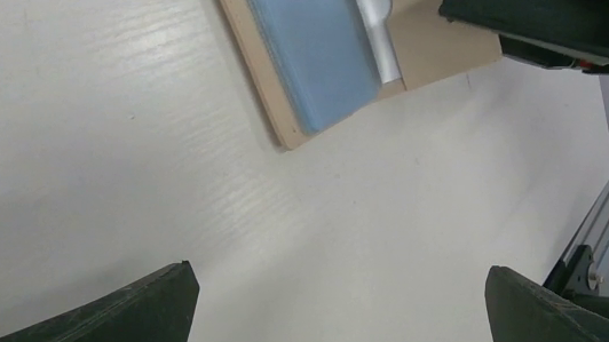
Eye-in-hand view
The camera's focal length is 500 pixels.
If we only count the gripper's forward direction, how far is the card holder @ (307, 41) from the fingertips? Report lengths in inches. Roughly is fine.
About 6 inches, forward only.

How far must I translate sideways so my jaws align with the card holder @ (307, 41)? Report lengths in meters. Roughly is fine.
Close to 0.02 meters left.

